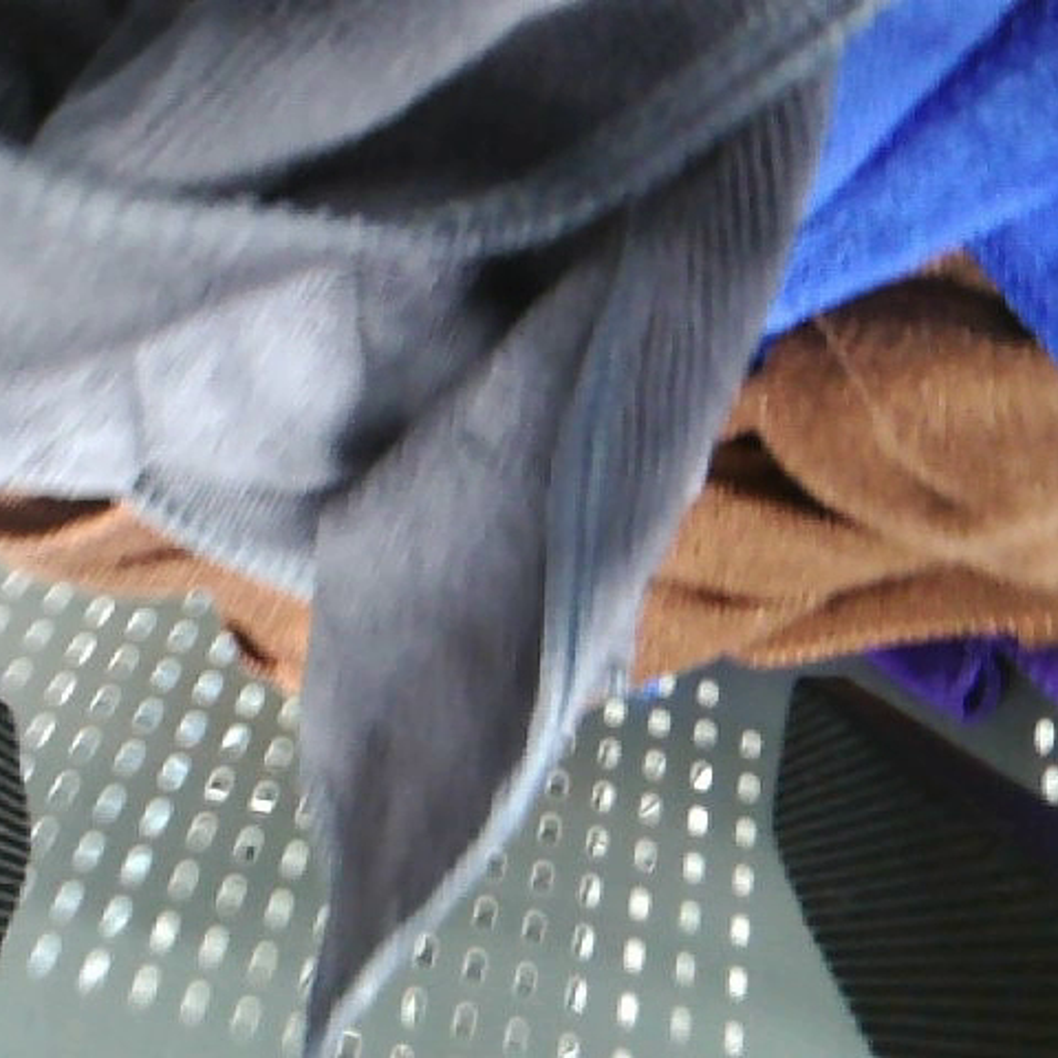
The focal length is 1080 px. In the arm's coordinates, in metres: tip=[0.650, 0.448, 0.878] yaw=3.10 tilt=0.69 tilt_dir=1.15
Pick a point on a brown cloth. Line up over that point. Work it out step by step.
Brown cloth: pixel (904, 494)
Where the gripper would land: (500, 425)
Error right in the image ≈ 0.063 m
Error up in the image ≈ -0.030 m
Image right, in the arm's axes = (cos(yaw), sin(yaw)) = (cos(3.10), sin(3.10)) = (-0.999, 0.042)
Image up, in the arm's axes = (-sin(yaw), cos(yaw)) = (-0.042, -0.999)
Move = error right × image right + error up × image up = 0.063 × (-0.999, 0.042) + (-0.030) × (-0.042, -0.999) = (-0.062, 0.033) m
Target = tip + move = (0.650, 0.448) + (-0.062, 0.033) = (0.588, 0.481) m
Distance to move = √((-0.062)² + 0.033²) = 0.070 m
Lined up before moving (within 0.02 m)? 0.070 ≥ 0.02, so no
